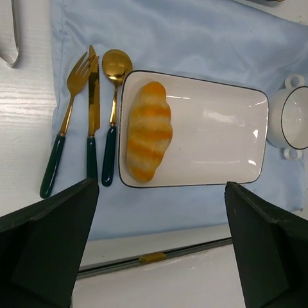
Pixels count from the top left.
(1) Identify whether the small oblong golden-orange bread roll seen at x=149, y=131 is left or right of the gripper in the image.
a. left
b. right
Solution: a
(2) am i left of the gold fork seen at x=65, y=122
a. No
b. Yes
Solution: a
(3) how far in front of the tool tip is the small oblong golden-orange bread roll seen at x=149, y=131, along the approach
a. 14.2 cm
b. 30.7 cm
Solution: a
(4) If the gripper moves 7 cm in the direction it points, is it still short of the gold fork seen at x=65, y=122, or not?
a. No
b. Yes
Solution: b
